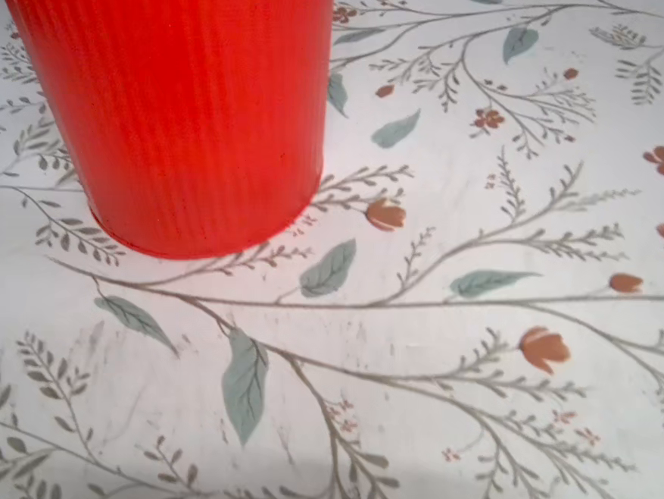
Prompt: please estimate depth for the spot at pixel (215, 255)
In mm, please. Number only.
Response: 195

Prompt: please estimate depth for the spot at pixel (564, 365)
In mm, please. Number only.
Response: 174

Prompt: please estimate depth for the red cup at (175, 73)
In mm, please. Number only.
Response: 146

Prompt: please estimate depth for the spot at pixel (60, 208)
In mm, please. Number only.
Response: 210

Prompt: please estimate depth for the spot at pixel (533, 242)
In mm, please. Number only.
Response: 208

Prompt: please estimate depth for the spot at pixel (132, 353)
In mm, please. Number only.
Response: 167

